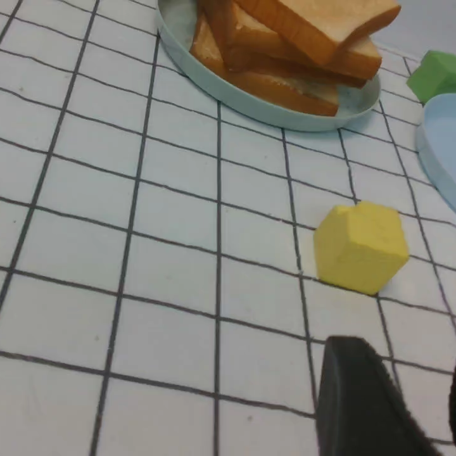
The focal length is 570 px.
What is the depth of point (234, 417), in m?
0.25
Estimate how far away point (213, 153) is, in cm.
38.0
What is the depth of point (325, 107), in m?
0.41
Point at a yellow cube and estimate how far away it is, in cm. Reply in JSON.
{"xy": [360, 247], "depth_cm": 29.0}
